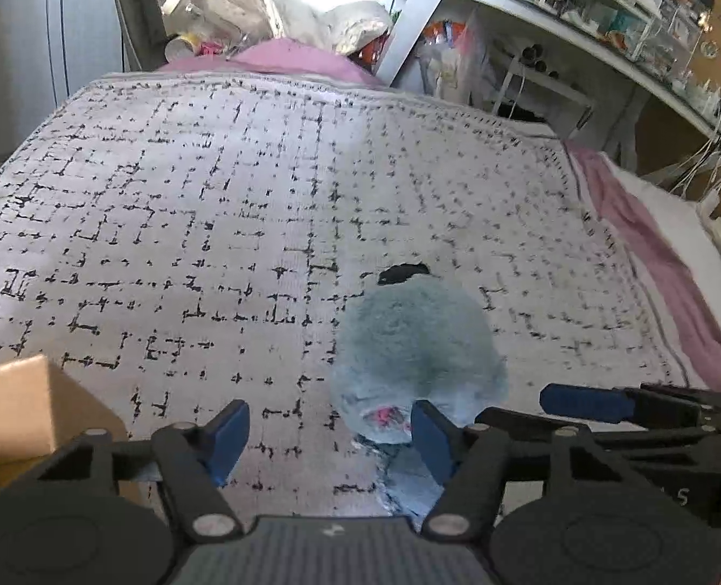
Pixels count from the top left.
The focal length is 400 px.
Give the depth of the box at (2, 411) relative to the camera. -> 112 mm
Checking: how far is the bed at (240, 180) from my camera right now? -> 355 mm
I want to know how far the plush at (417, 345) is from the camera. -> 175 mm
How much distance separates the camera from the point at (272, 217)? -> 327 mm
Taking 300 mm as the threshold, is the point at (355, 165) beyond it from the camera? (Y/N) -> Y
What's the z-distance of the point at (391, 194) from the camera? -> 377 mm
What's the distance to the point at (552, 457) from the camera position? -> 78 mm
Determine whether the point at (76, 143) is positioned farther from the camera than the point at (75, 266). (Y/N) -> Y
